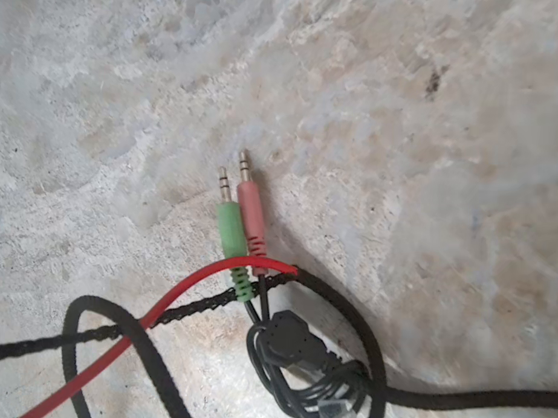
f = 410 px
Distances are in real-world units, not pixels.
* **straight-line distance pixel (555,413) to pixel (66,295):** 8.4 in.
* **greater camera distance (pixel (61,257), pixel (388,149)):** Pixel (61,257).
* **depth to pixel (289,394):** 5.4 in.
* **pixel (418,349) camera depth:** 5.2 in.
* **measured depth of pixel (66,295):** 8.4 in.
* **pixel (312,386) depth estimate:** 5.4 in.
